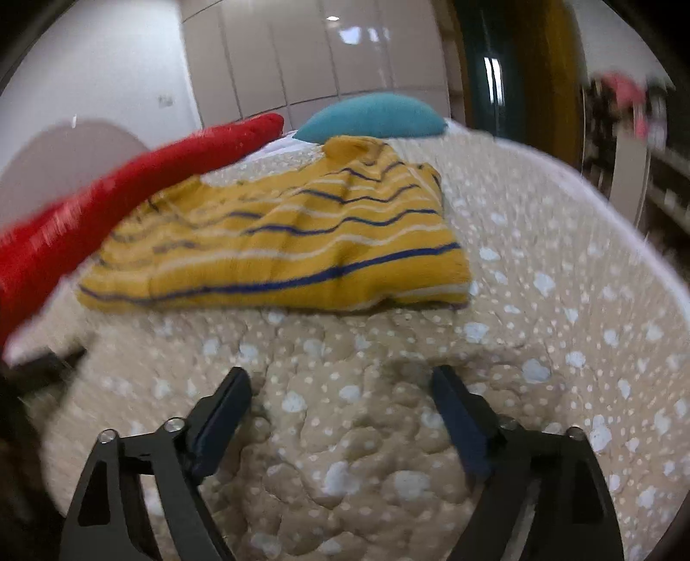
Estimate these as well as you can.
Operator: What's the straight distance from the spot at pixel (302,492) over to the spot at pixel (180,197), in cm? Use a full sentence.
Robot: The segment joining the spot at pixel (302,492) and the spot at pixel (180,197) has a length of 40.5 centimeters.
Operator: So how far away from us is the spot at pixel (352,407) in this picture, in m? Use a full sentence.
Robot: From the lens, the spot at pixel (352,407) is about 0.107 meters away.
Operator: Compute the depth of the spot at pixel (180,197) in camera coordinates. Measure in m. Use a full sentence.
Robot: Relative to the camera, the spot at pixel (180,197) sits at a depth of 0.327 meters.
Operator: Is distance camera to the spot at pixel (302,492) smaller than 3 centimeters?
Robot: no
